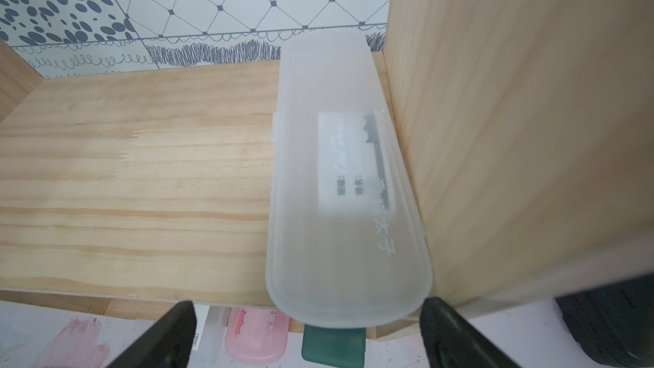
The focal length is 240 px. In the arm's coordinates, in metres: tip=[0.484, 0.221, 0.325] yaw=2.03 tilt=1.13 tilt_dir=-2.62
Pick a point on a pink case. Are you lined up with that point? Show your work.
Pink case: at (257, 328)
Spot straight below the gripper: (309, 316)
Offset right in the image ≈ -0.086 m
Offset up in the image ≈ 0.024 m (measured parallel to the ground, though from here the point appears below the landing spot)
Image right, in the arm's axes = (cos(yaw), sin(yaw)) = (cos(2.03), sin(2.03)) = (-0.443, 0.896)
Image up, in the arm's axes = (-sin(yaw), cos(yaw)) = (-0.896, -0.443)
Move = offset right × image right + offset up × image up = -0.086 × (-0.443, 0.896) + 0.024 × (-0.896, -0.443) = (0.017, -0.088) m
Goal = tip + move = (0.484, 0.221) + (0.017, -0.088) = (0.501, 0.133) m
Length of the move = √(0.017² + (-0.088)²) = 0.090 m
Lined up (within 0.02 m)? 0.090 ≥ 0.02, so no
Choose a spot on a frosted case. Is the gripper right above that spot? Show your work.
Frosted case: at (336, 162)
Spot straight below the gripper: (309, 316)
Offset right in the image ≈ 0.016 m
Offset up in the image ≈ 0.073 m
Image right, in the arm's axes = (cos(yaw), sin(yaw)) = (cos(2.03), sin(2.03)) = (-0.443, 0.896)
Image up, in the arm's axes = (-sin(yaw), cos(yaw)) = (-0.896, -0.443)
Move = offset right × image right + offset up × image up = 0.016 × (-0.443, 0.896) + 0.073 × (-0.896, -0.443) = (-0.072, -0.018) m
Goal = tip + move = (0.484, 0.221) + (-0.072, -0.018) = (0.412, 0.203) m
Length of the move = √((-0.072)² + (-0.018)²) = 0.074 m
Lined up (within 0.02 m)? 0.074 ≥ 0.02, so no
